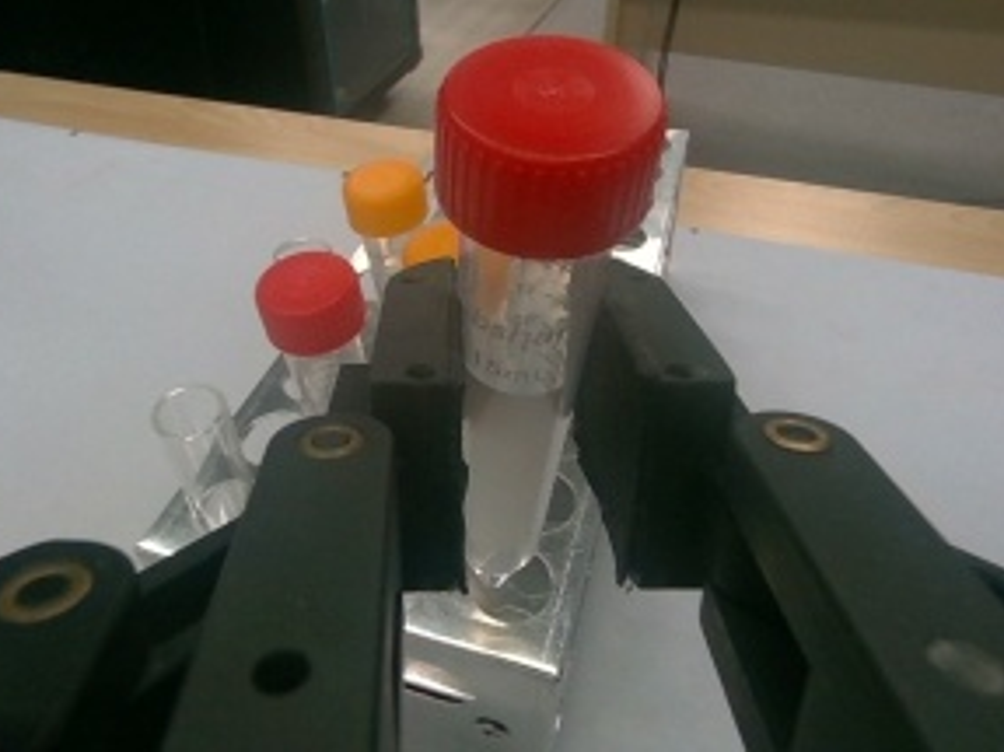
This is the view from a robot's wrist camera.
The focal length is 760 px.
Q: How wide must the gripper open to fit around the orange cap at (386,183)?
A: 0.018m
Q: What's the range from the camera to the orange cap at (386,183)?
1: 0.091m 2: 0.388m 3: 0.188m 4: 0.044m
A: 3: 0.188m
